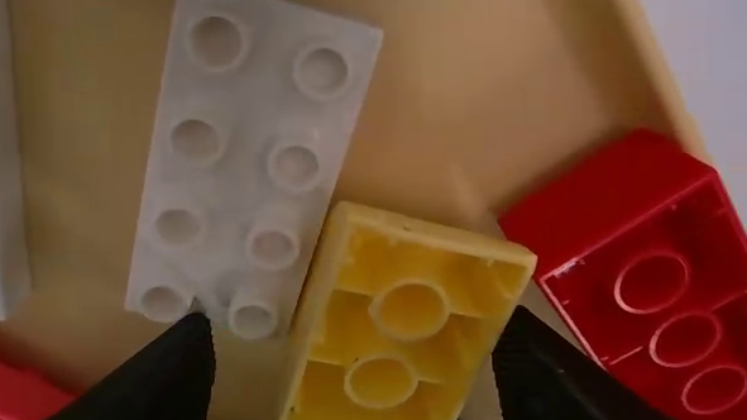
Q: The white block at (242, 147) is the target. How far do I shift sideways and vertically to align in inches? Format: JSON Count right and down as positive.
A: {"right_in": -0.7, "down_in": -1.5}
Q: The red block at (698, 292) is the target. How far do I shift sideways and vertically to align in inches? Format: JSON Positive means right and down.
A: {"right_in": 2.4, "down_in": -0.5}
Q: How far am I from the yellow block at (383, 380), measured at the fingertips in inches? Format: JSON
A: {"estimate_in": 0.5}
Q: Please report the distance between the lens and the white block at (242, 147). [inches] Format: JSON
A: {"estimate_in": 3.2}
